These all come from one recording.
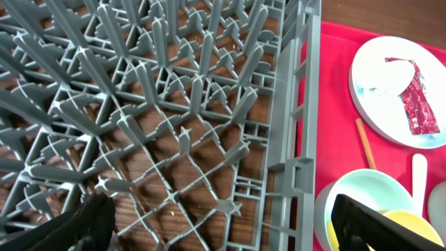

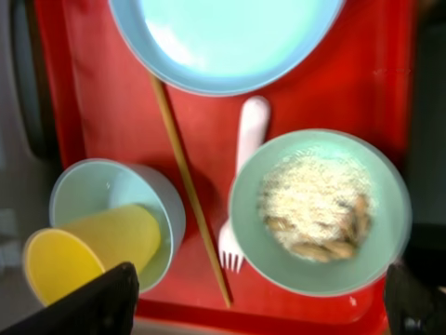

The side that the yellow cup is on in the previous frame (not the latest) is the right.
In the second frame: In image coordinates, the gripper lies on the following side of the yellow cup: right.
